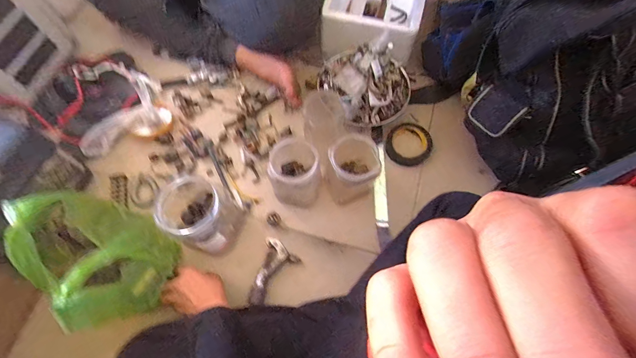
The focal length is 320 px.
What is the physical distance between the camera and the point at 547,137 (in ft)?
2.120

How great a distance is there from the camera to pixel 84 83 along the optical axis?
755 millimetres

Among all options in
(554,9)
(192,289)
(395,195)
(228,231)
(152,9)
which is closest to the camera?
(554,9)

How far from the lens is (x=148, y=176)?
726 millimetres

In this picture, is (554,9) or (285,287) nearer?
(554,9)

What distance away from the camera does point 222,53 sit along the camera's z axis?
0.825 metres

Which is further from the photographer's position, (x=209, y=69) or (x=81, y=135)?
(x=209, y=69)

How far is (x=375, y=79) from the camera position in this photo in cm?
68.3

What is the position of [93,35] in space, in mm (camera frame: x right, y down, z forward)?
(-649, -415, 936)

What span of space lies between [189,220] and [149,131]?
0.865 ft

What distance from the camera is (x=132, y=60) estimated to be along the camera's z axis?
0.854m

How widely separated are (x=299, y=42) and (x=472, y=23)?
40.6 cm

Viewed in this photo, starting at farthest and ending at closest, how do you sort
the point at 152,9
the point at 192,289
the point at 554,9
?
the point at 152,9, the point at 192,289, the point at 554,9

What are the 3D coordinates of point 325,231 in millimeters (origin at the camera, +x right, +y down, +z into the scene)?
(15, 113, 683)

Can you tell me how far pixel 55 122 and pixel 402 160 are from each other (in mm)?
791

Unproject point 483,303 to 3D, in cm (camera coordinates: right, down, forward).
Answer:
(3.8, 2.8, 7.2)

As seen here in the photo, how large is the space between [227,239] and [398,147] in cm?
42.6

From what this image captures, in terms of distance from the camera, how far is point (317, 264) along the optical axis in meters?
0.670

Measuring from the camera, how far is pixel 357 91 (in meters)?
0.680

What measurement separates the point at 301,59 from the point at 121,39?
1.836ft

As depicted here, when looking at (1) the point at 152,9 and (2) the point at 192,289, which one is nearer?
(2) the point at 192,289

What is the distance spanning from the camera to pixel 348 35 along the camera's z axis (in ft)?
2.505

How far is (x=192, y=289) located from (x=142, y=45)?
0.761m
